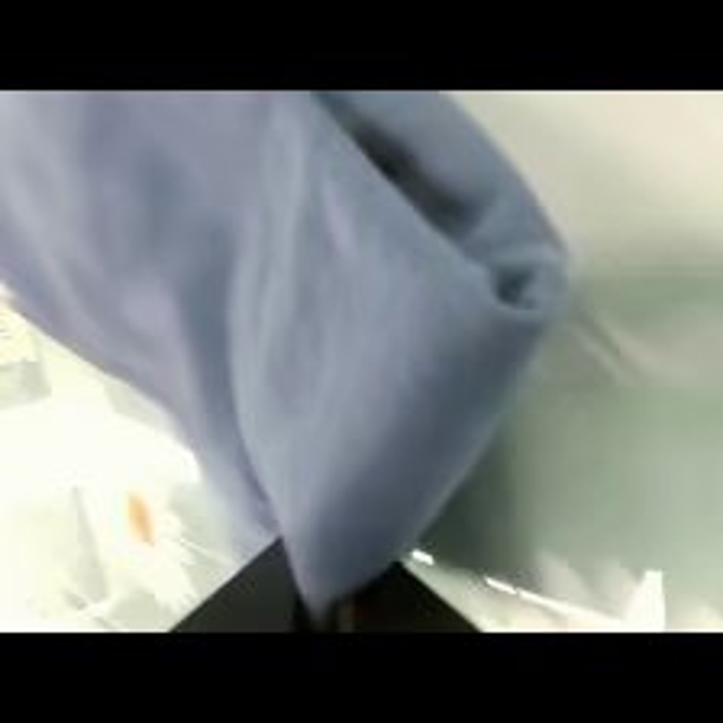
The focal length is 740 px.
Using depth, how far is the surface at column 689, row 256 from the surface at column 624, row 253? Reply in plain English.
=> It's about 13 millimeters.
What's the 3D distance the surface at column 611, row 156 to the surface at column 601, row 156? Reply in plain English.
=> Best guess: 2 millimeters.
What's the depth to the surface at column 621, row 269? Reply in plain English.
=> Around 153 millimeters.
Quick one: depth of the surface at column 689, row 256? Reply in plain English.
=> 142 millimeters, roughly.
i need the depth for the surface at column 718, row 537
Reply in plain English.
=> About 157 millimeters from the camera.
If you stretched a string from the surface at column 718, row 537 straight to the surface at column 621, row 269, how long would it be? Reply in plain English.
=> Around 60 millimeters.
What's the range from the camera to the surface at column 624, row 253? Reply in plain English.
=> Looks like 151 millimeters.
Find the distance between the surface at column 621, row 192 and the camera. Reply in plain English.
=> Around 146 millimeters.
